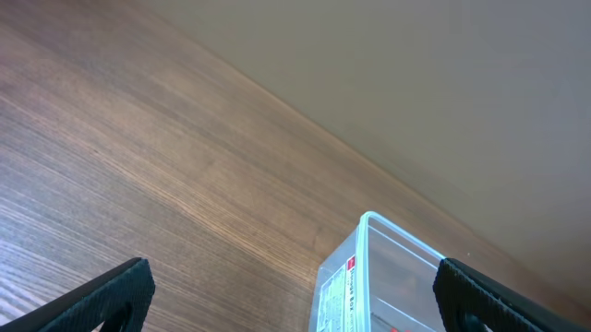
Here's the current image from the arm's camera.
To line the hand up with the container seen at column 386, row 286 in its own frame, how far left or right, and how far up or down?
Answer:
right by 10.8cm and down by 21.3cm
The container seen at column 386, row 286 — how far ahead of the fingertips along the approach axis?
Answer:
18.7cm
